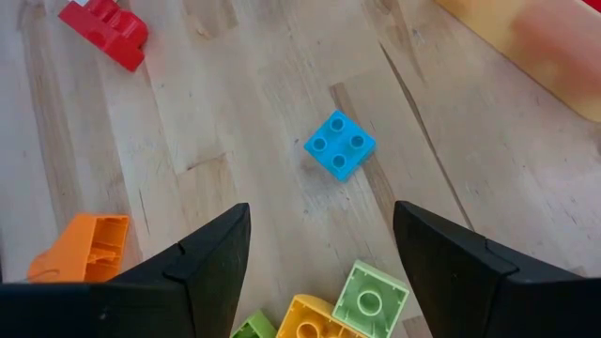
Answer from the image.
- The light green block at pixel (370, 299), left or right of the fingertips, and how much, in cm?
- Right: 2.9 cm.
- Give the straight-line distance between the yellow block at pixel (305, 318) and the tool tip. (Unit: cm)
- 9.6 cm.
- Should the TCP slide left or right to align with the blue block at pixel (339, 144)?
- Right.
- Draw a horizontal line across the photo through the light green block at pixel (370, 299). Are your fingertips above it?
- Yes.
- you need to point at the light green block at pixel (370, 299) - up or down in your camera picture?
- Down.
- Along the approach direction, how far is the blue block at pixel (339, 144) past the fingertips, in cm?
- 8.2 cm.
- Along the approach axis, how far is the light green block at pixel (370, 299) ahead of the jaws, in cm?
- 3.7 cm.
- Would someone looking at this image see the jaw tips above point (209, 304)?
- Yes.
